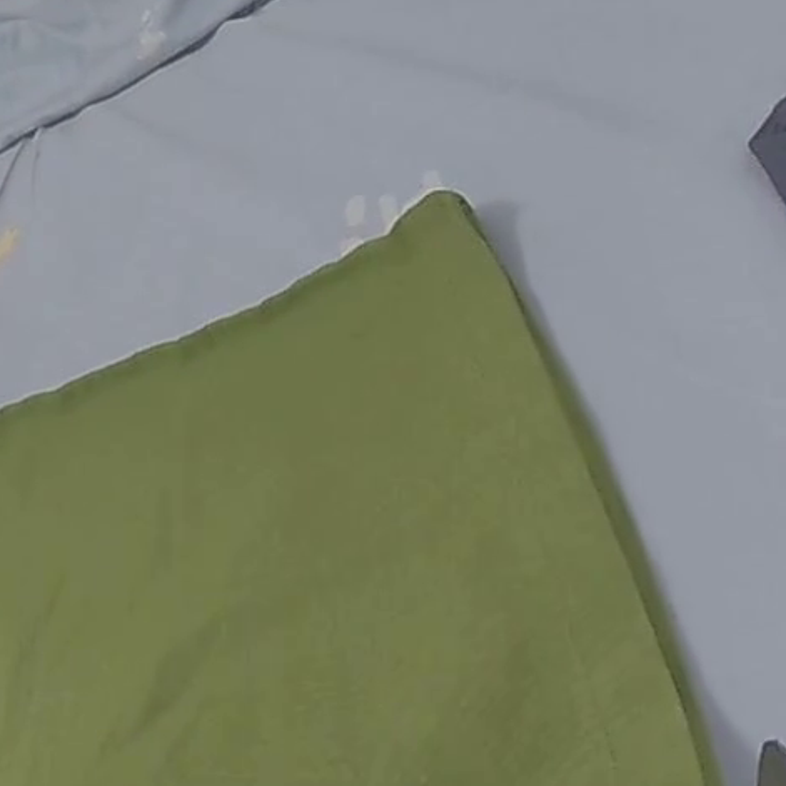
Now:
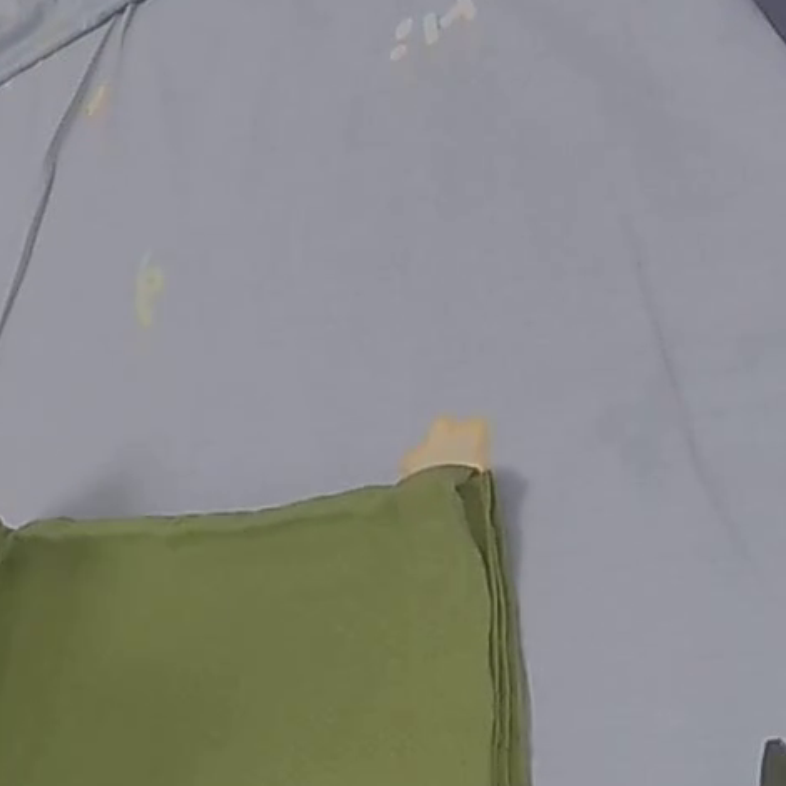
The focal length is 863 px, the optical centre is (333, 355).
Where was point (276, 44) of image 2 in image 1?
[201, 212]
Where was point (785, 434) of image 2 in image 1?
out of view
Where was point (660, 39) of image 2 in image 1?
[685, 279]
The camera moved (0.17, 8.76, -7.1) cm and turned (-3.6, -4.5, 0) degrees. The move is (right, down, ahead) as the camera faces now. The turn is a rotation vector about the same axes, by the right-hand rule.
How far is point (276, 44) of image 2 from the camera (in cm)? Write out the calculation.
Same point in image 1: (201, 212)
Lens distortion: too large to triangulate
Estimated depth ≈ 50.3 cm
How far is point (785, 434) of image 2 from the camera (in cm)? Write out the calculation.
Same point in image 1: out of view, so can't triangulate
Estimated depth ≈ 22.9 cm
